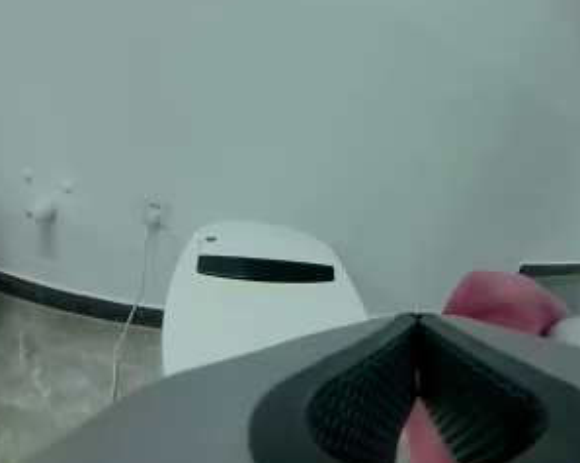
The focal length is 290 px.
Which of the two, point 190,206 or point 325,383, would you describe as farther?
point 190,206

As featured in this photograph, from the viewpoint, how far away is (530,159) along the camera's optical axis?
943mm

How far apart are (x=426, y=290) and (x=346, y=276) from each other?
0.66 meters

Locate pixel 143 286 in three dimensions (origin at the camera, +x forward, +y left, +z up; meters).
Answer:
(1.031, 0.489, -0.185)

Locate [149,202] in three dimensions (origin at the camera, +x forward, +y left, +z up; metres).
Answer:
(0.898, 0.412, 0.074)

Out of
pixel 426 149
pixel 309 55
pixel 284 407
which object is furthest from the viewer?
pixel 426 149

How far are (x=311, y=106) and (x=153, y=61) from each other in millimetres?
442

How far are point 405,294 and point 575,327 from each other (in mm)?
1141

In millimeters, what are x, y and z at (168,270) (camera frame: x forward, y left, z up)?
(1008, 390, -128)

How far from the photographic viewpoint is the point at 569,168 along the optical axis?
99.6cm

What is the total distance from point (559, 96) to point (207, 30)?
4.526 feet

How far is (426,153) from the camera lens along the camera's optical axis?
893mm

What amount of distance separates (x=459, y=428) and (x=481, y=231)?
4.126 ft

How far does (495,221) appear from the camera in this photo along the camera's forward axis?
3.522ft

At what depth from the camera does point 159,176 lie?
2.842ft

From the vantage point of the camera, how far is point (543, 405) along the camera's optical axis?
0.04 meters

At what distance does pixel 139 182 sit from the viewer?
0.87 m

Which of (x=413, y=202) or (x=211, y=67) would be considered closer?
(x=211, y=67)

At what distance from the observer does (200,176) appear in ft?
2.87

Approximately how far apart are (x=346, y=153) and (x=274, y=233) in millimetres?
323

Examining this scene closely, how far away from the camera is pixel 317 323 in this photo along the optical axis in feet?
1.96

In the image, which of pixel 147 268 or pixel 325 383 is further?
pixel 147 268

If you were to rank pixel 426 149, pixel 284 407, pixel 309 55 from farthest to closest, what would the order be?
pixel 426 149
pixel 309 55
pixel 284 407
